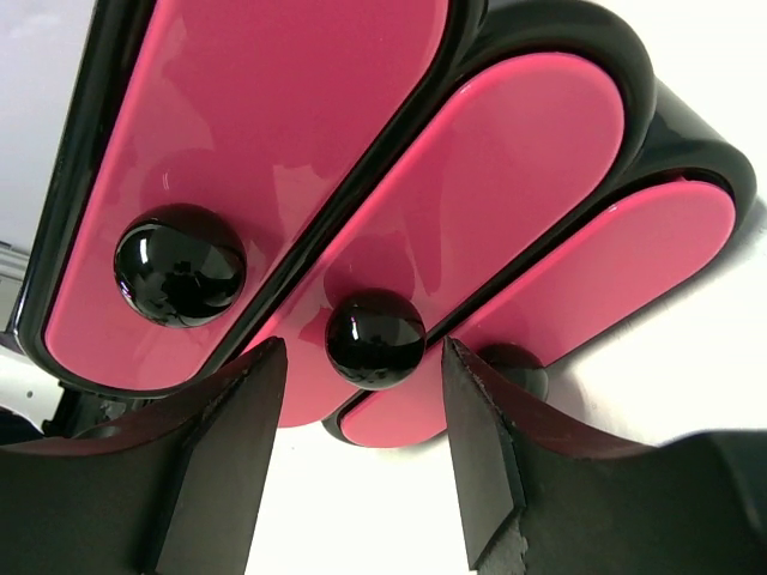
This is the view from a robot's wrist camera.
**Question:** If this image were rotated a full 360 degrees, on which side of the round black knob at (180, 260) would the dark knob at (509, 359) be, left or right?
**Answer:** right

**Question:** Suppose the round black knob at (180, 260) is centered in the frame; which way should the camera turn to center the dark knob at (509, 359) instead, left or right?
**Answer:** right

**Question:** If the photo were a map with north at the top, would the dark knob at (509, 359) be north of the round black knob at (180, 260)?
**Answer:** no

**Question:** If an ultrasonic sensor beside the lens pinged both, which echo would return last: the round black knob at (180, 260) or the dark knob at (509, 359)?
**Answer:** the dark knob

